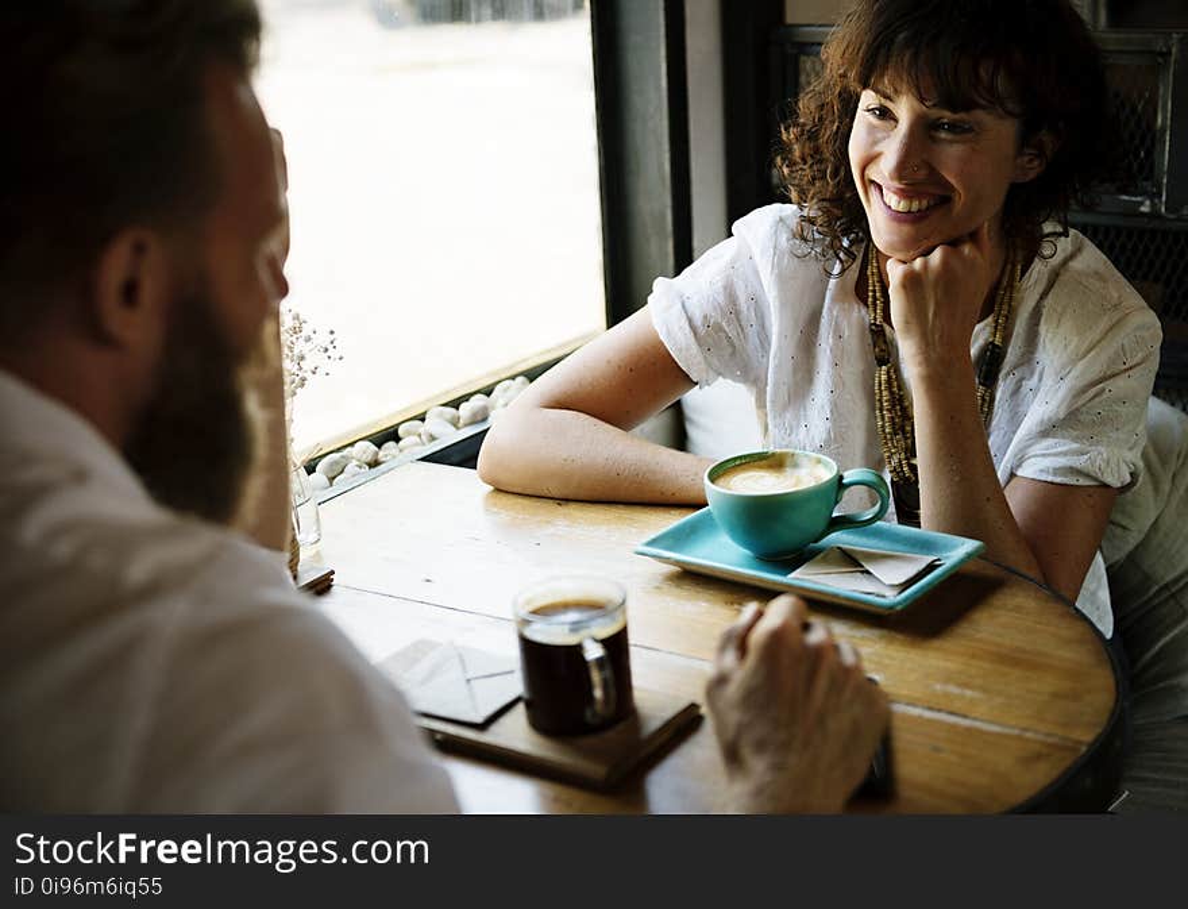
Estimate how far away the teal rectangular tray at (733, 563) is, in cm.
152.8
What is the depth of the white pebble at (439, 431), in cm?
268.1
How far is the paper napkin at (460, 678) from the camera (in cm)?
128.3
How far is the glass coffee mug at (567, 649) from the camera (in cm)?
116.8
